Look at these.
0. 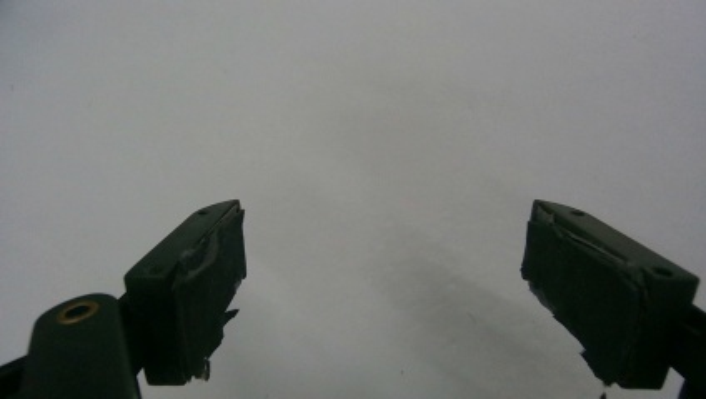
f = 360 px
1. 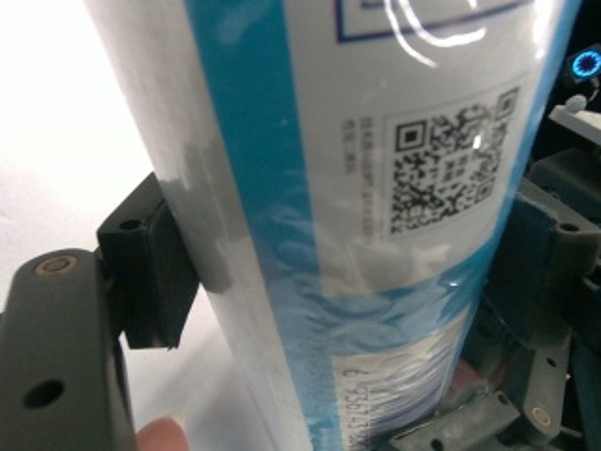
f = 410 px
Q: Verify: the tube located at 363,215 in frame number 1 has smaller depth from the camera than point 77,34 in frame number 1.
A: yes
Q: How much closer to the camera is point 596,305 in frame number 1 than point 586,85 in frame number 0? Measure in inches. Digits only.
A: 3.8
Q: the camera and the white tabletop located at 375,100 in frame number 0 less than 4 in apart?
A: no
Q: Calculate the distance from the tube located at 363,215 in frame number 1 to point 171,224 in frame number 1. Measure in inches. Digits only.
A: 1.7
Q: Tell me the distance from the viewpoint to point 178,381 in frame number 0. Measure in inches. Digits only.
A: 2.7
